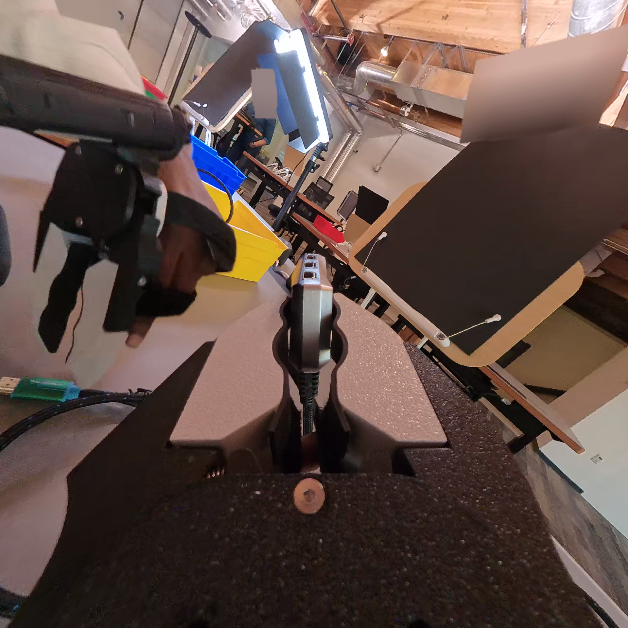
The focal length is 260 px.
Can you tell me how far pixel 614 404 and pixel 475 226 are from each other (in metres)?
4.421

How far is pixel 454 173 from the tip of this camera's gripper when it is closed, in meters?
0.540

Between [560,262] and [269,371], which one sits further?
[560,262]

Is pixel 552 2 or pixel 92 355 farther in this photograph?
pixel 552 2

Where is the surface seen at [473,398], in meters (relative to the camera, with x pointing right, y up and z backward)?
(1.097, -0.580, -1.809)

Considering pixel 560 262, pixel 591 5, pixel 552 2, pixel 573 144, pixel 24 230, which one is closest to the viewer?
pixel 24 230

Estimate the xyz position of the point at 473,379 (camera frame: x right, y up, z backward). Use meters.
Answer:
(0.935, -0.383, -1.545)

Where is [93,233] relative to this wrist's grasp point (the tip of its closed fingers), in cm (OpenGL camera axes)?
(-12.5, 3.8, -0.7)

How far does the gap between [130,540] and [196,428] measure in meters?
0.024

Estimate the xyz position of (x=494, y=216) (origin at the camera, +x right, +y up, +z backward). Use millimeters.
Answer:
(318, 172, -464)

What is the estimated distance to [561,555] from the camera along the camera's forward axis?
43.2cm

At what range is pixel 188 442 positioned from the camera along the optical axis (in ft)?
0.206

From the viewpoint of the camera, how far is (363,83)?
13.628 ft

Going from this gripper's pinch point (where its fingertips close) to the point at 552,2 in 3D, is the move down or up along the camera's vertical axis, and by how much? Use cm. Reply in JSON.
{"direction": "up", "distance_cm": 273.6}

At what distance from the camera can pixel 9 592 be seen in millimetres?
119

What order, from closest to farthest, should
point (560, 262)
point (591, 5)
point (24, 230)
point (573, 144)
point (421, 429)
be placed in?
point (421, 429) → point (24, 230) → point (560, 262) → point (573, 144) → point (591, 5)

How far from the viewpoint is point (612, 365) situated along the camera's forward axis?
414.2 cm

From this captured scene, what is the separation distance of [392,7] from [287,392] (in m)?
5.139

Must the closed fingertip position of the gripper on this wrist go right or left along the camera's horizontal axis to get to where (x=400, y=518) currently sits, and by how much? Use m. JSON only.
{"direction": "right", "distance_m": 0.017}

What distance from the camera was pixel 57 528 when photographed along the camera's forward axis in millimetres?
144

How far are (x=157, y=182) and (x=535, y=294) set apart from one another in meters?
0.504

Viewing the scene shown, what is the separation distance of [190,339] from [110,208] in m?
0.197

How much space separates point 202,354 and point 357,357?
52mm

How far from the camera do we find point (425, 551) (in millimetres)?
43

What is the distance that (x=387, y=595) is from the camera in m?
0.039

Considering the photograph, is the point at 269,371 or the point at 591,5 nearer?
the point at 269,371

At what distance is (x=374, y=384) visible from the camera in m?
0.078
